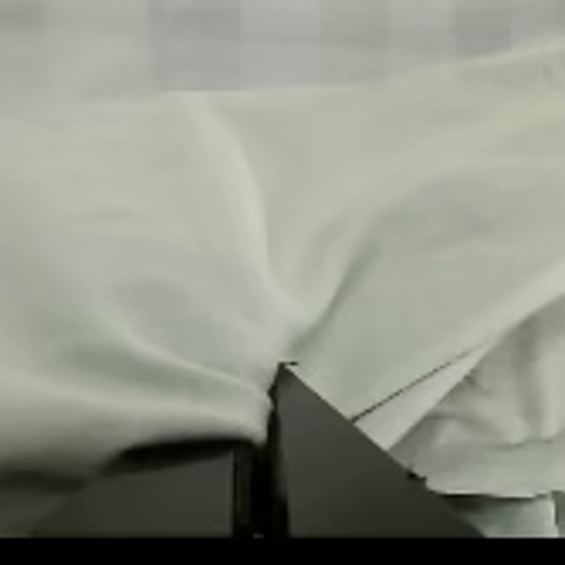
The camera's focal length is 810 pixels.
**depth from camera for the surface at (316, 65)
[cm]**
33.6

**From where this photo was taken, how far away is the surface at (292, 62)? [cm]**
32.9

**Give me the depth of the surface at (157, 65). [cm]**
29.6

